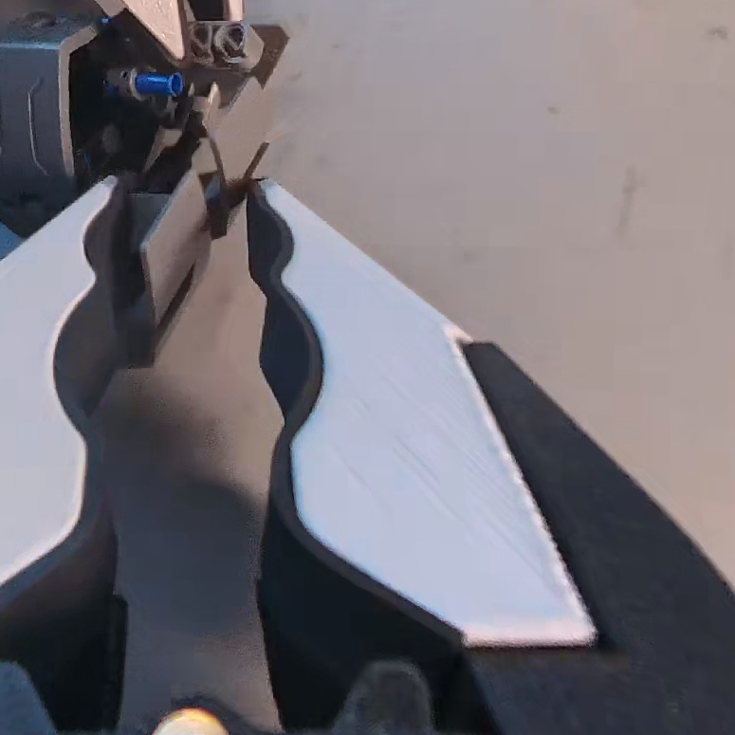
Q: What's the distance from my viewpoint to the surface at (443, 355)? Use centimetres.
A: 10
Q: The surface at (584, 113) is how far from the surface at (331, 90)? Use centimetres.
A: 6
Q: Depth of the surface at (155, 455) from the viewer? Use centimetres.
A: 16
